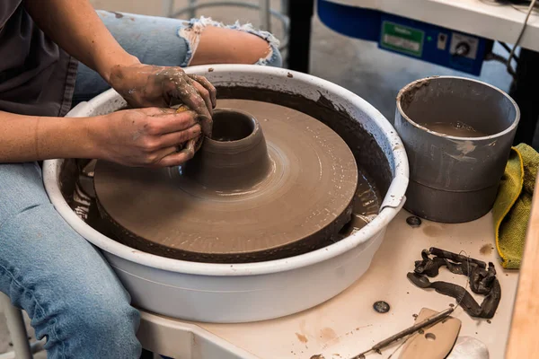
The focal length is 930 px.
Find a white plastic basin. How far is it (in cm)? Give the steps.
Location: (248, 277)
Edges: (119, 275), (407, 164)
Apparent size = √((407 - 119)² + (275 - 164)²) = 309 px
Real size ≈ 35.4 cm
Depth = focal length · real size / apparent size = 930 · 35.4 / 309 = 106.5 cm
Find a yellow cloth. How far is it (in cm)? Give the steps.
Location: (515, 205)
Edges: (505, 267), (524, 144)
Apparent size = √((524 - 505)² + (267 - 144)²) = 124 px
Real size ≈ 16.1 cm
Depth = focal length · real size / apparent size = 930 · 16.1 / 124 = 120.8 cm
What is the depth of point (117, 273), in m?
1.08
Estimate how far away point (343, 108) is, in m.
1.31
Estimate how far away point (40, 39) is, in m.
1.24
